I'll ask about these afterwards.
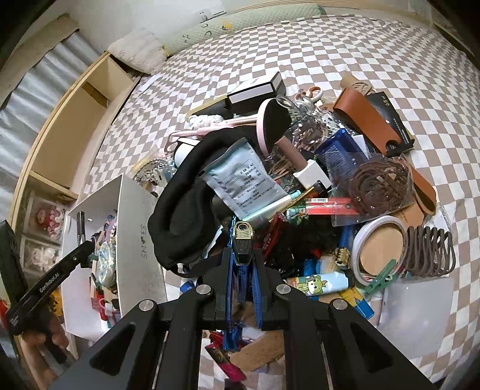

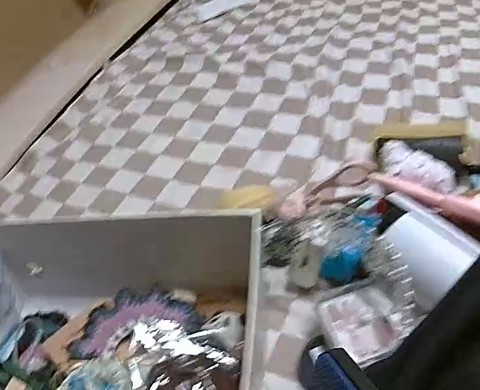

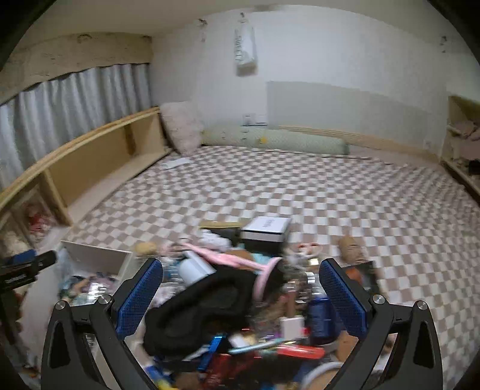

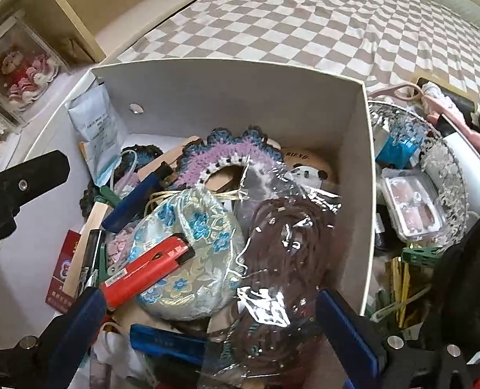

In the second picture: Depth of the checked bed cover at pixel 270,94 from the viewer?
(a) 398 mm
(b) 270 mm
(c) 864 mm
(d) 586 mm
d
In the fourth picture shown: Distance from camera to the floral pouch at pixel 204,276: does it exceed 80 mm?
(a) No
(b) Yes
b
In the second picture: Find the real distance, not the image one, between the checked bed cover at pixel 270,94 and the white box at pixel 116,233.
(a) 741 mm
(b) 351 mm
b
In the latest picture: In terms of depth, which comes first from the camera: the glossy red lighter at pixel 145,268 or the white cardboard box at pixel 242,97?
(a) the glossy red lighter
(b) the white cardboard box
a
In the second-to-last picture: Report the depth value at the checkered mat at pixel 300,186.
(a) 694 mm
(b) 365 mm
a
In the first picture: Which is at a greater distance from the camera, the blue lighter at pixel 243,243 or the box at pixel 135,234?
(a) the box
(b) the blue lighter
a
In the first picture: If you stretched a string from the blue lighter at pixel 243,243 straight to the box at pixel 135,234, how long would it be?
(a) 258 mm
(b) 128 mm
a
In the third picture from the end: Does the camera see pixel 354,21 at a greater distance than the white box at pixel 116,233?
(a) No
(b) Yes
b
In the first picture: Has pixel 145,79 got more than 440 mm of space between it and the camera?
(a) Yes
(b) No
a
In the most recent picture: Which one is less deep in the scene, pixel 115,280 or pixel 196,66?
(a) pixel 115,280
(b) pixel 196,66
a
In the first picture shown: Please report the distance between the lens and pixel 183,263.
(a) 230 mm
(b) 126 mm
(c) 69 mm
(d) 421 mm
a
